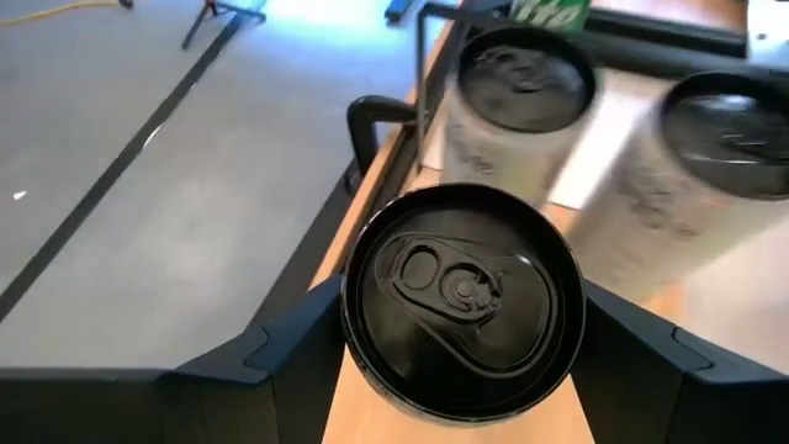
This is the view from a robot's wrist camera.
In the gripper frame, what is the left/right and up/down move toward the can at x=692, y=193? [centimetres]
It's 8.5cm to the right and 2.2cm up in the gripper's frame.
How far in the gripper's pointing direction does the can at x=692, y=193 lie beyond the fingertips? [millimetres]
Estimated 28mm.
